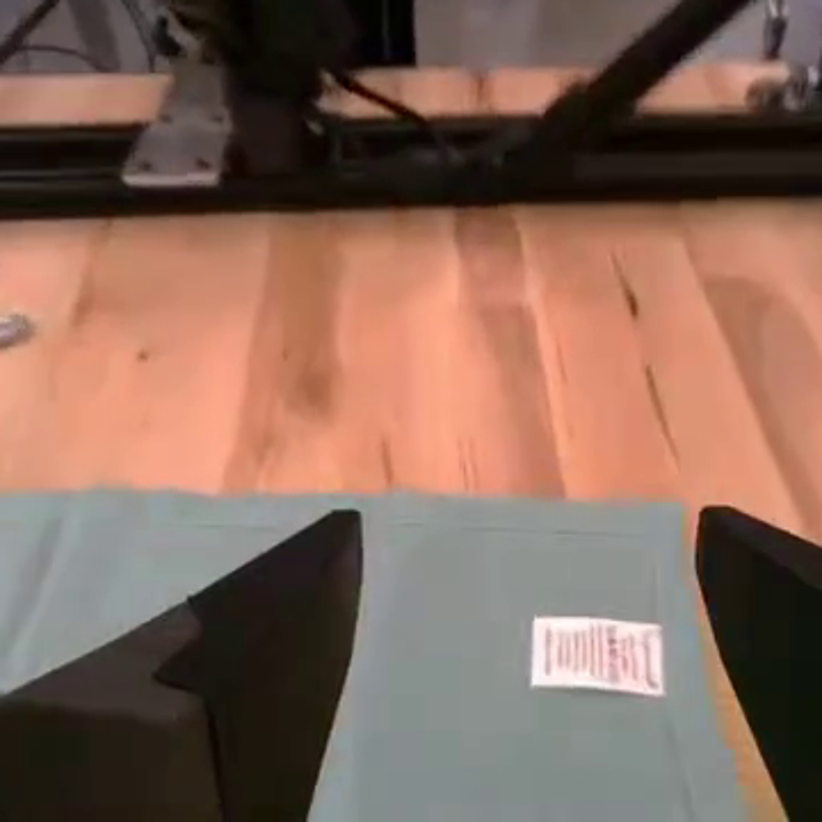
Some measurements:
Hey, how wide's the white label?
A. 1.9 inches B. 0.9 inches
Answer:
B
The white label — how long is it?
A. 1.7 inches B. 3.4 inches
Answer:
A
What's the distance between the napkin at x=485, y=599 and the white label at x=594, y=654?
A. 0.8 inches B. 1.6 inches
Answer:
B
